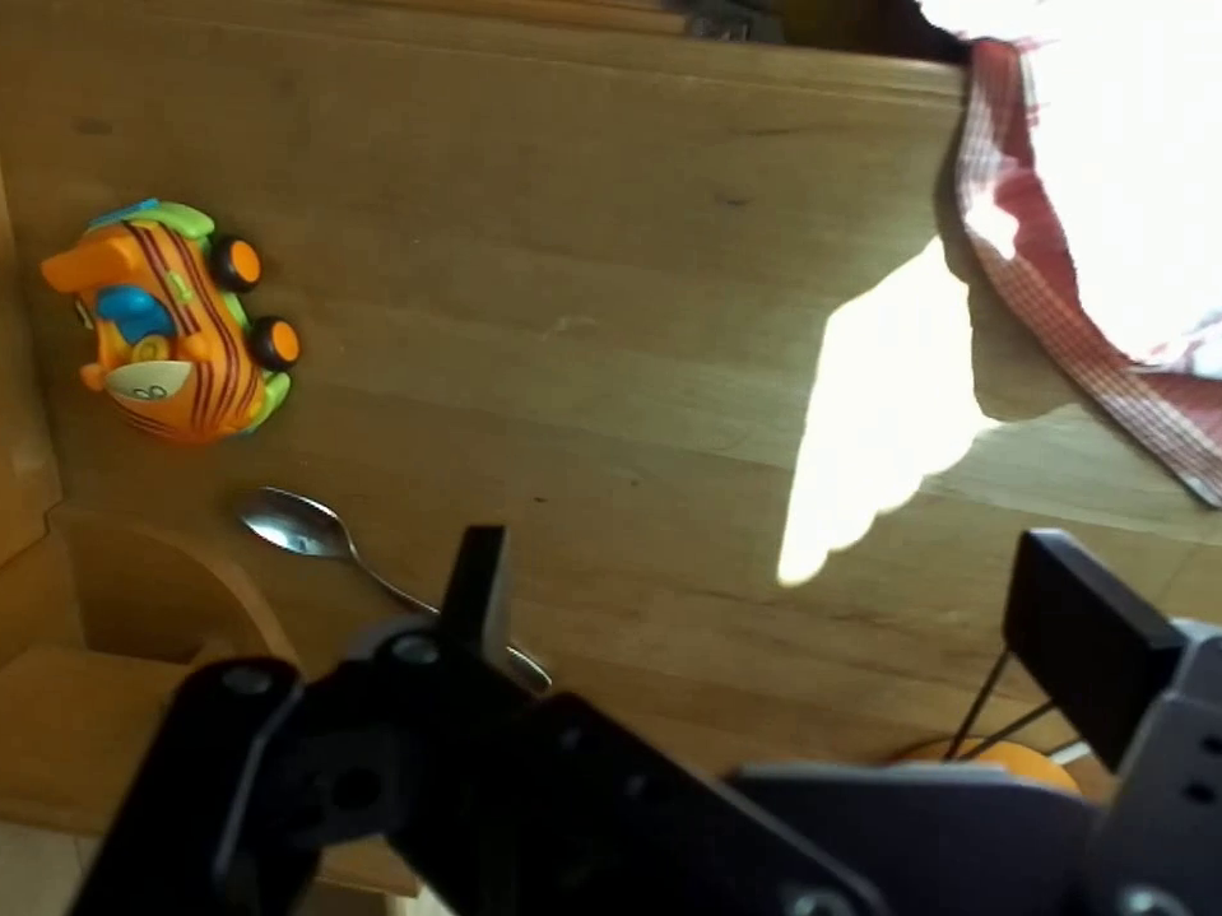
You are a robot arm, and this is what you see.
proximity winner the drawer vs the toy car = drawer
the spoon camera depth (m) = 0.531
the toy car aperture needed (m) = 0.096
